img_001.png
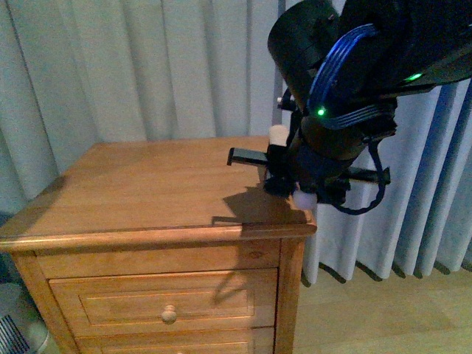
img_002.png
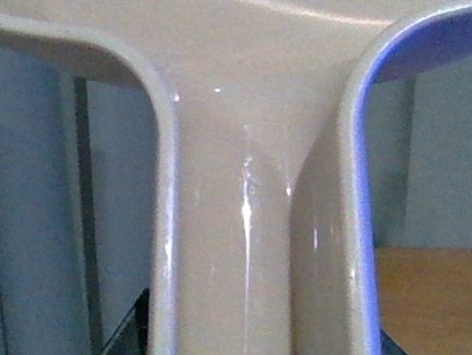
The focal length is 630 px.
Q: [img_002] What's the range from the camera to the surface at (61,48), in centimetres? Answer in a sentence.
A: From where the picture was taken, the surface at (61,48) is about 9.6 cm away.
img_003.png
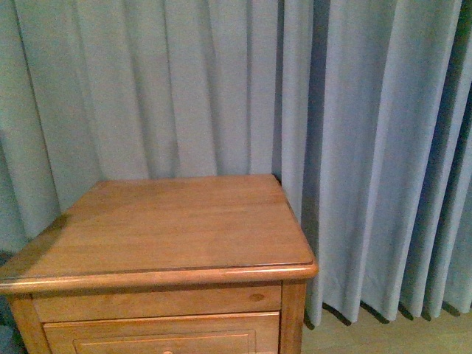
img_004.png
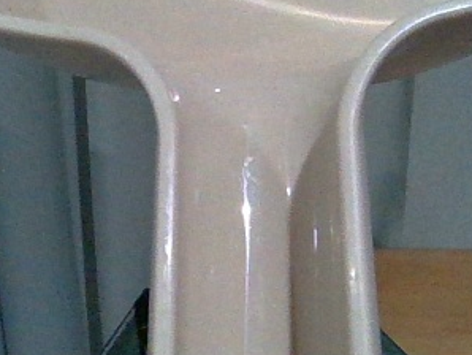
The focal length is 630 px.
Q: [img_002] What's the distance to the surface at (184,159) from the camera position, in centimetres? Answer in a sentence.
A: The distance between the camera and the surface at (184,159) comes out to 9.6 cm.
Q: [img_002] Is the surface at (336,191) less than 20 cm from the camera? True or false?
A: true
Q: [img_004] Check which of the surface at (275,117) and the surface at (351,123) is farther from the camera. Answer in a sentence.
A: Of the pair the surface at (275,117) and the surface at (351,123), the one farther out is the surface at (275,117).
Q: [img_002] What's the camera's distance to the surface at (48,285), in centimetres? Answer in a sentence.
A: From the lens, the surface at (48,285) is about 78.8 cm away.
